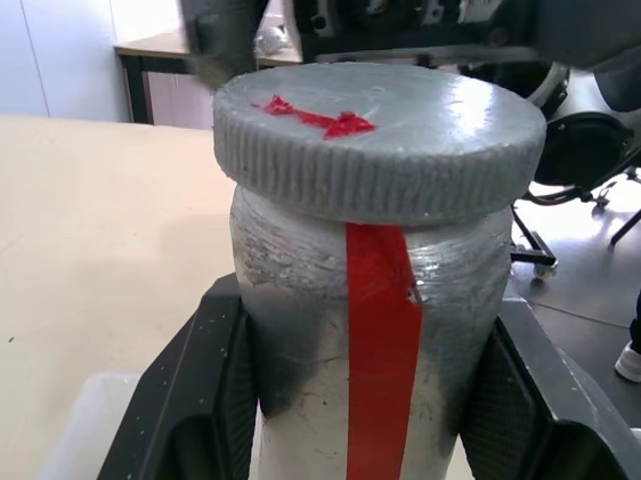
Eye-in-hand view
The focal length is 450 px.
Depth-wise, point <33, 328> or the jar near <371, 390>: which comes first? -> the jar near <371, 390>
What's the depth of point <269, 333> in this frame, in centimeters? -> 7 cm
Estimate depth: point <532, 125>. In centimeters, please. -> 6 cm
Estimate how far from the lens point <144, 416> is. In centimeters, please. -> 6 cm
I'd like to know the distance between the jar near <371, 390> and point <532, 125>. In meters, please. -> 0.04 m
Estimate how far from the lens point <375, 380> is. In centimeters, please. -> 6 cm
